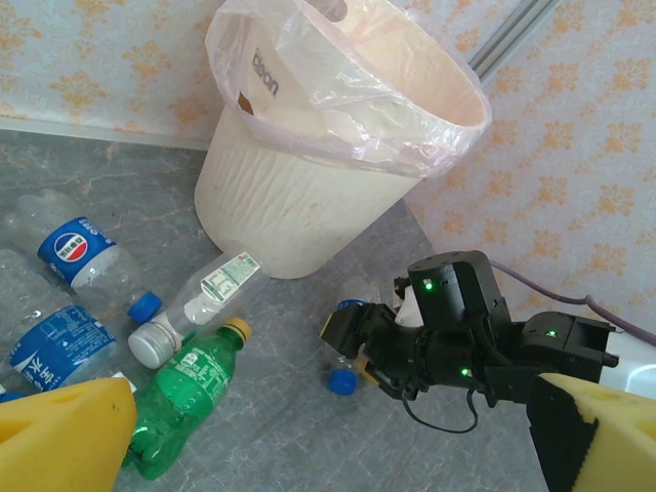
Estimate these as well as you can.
fingertips—the green bottle distance, in centimetres? No need to be exact. Tell me briefly.
My estimate: 29 cm.

Could you tell me the side and height adjustment to line the gripper up with the bin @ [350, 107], in centimetres? No need to be exact. Tell me briefly.
2 cm to the right and 3 cm up, roughly.

Is the gripper going to be short of the blue label @ [63, 342] even after moving 8 cm in the direction it points? Reply YES or NO.
YES

Please estimate how far the bin lies ahead of the gripper tips along its pointing axis. In centimetres, please. No need to be exact. Answer in a sentence.
I'd say 27 cm.

Gripper needs to go left or right to reach the blue label @ [63, 342]? Tell me briefly.
Hmm, left.

